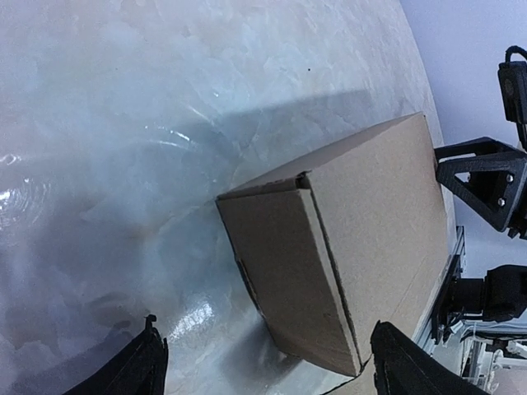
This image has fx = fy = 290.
> how far ahead along the gripper direction is the box at pixel column 338, row 234
In millimeters, please.
~23 millimeters
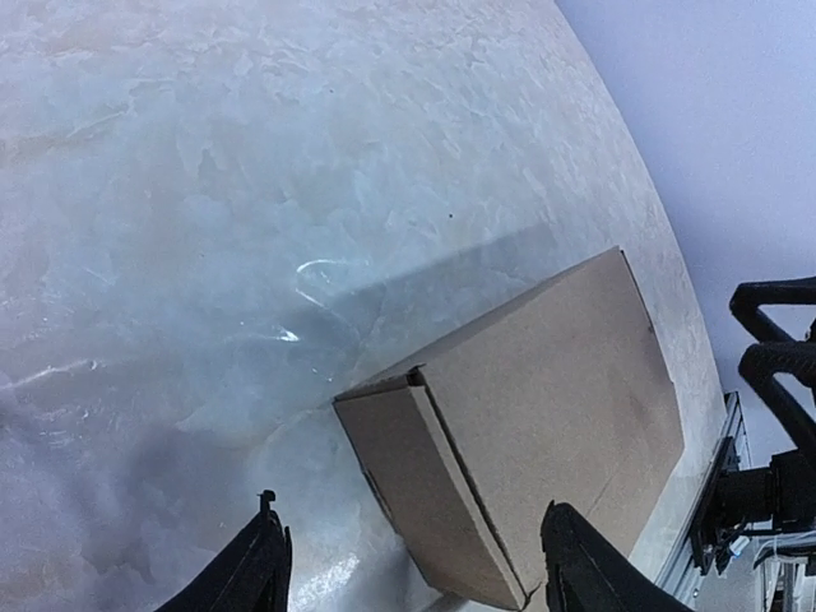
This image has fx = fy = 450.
> how far ahead along the gripper direction is the box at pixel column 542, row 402
In millimeters, please.
~65 millimeters
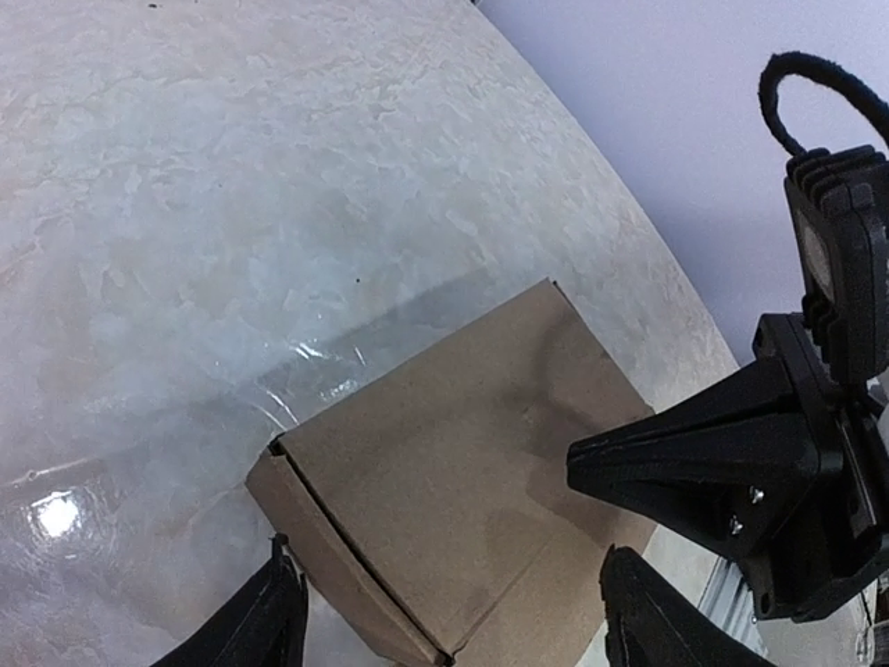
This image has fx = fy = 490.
> how far ahead along the gripper direction is the box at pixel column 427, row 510
In millimeters, please.
~54 millimeters
